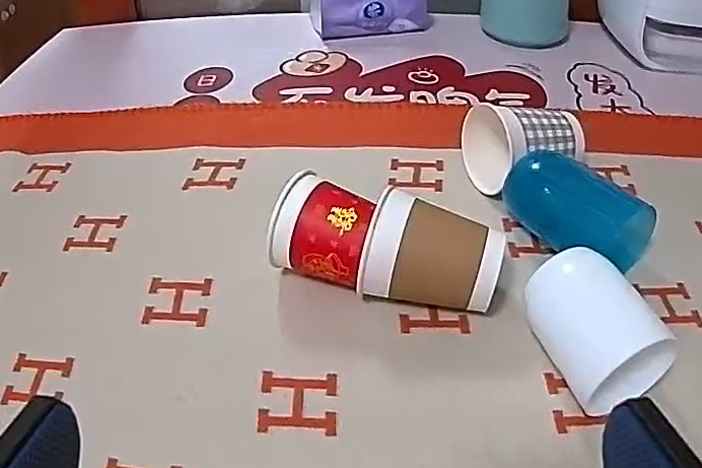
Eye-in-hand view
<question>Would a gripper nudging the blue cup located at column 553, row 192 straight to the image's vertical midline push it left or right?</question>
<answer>left</answer>
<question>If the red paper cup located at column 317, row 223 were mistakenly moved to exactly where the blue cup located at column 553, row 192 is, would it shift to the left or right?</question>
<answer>right</answer>
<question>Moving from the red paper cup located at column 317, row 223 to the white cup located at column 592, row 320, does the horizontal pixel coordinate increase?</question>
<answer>yes</answer>
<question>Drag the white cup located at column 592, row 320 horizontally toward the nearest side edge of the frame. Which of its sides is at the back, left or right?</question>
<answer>left</answer>
